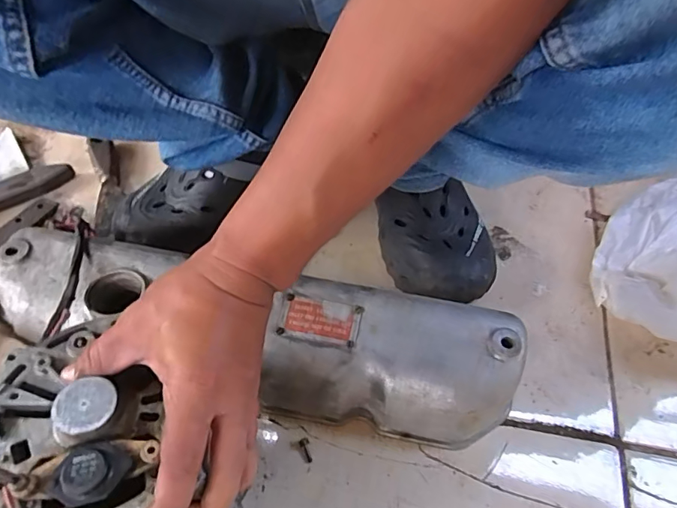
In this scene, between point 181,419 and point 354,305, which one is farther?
point 354,305

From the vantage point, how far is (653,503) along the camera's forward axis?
377 millimetres

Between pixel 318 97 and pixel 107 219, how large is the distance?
41.6 cm

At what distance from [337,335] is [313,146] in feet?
0.62

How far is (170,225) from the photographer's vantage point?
0.52 m

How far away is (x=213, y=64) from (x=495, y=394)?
364 mm

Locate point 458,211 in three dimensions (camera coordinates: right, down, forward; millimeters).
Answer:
(130, -43, 519)

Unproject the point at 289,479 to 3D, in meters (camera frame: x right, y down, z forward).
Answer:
(-0.041, 0.193, 0.395)

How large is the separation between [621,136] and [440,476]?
0.30m

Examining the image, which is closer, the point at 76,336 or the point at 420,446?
the point at 76,336

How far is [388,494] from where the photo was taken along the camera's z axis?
38.5 centimetres

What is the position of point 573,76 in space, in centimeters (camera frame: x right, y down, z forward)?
(11.5, -8.4, 23.9)

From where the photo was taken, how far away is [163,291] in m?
0.27

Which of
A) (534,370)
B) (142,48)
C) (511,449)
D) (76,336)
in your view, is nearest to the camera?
(76,336)

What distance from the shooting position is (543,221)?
588 mm

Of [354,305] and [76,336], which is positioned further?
[354,305]

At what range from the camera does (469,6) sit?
21.3 centimetres

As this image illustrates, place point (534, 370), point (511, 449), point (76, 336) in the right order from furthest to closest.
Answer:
point (534, 370), point (511, 449), point (76, 336)

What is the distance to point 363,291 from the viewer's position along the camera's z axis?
42.1 centimetres

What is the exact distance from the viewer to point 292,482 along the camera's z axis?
39.4 cm

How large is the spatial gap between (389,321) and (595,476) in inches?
9.03

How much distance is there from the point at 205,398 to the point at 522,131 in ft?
0.82

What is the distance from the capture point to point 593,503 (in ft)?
1.24
